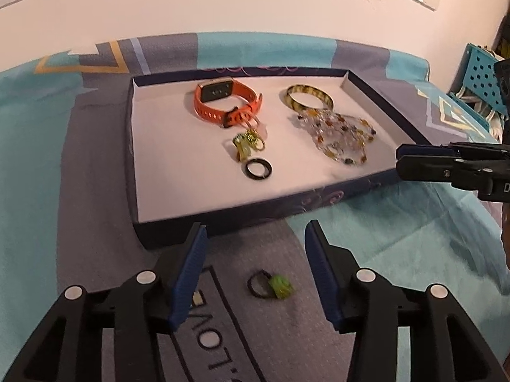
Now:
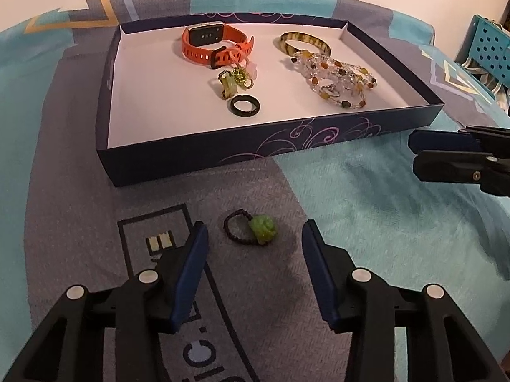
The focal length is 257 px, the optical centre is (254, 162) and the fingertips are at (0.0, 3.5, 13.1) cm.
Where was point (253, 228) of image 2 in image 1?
[272, 285]
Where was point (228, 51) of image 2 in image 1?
[239, 112]
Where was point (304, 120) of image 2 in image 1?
[315, 190]
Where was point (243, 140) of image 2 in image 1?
[260, 209]
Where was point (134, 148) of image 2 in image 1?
[166, 222]
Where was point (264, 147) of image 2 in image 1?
[279, 213]
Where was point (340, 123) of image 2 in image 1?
[346, 187]
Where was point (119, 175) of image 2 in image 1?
[151, 241]
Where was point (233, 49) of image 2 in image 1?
[245, 110]
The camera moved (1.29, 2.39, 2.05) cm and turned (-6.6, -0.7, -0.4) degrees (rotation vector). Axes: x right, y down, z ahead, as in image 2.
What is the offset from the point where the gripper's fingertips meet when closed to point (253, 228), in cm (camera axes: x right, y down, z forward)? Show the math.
In image 1: (272, 285)
Lens distortion: too large to triangulate
Depth by eye ≈ 12.6 cm
Right of the camera = (x - centre x) · depth / focal length = (253 - 254) · 12.6 / 257 = 0.0 cm
Down from the camera = (y - centre y) · depth / focal length = (228 - 162) · 12.6 / 257 = 3.2 cm
Offset = (right, down, depth) - fingertips = (0.0, 3.2, 12.6) - (0.0, 3.5, 13.1) = (0.0, -0.3, -0.5) cm
Is that point where the fingertips would close? yes
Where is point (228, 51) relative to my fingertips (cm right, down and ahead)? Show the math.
In image 1: (239, 112)
Lens distortion: too large to triangulate
Depth by eye ≈ 21.2 cm
Right of the camera ≈ -2.3 cm
Down from the camera ≈ -9.9 cm
Offset = (right, down, depth) - fingertips = (-2.3, -9.9, 21.2) - (0.0, 3.5, 13.1) = (-2.3, -13.4, 8.1) cm
Is that point where the fingertips would close? no
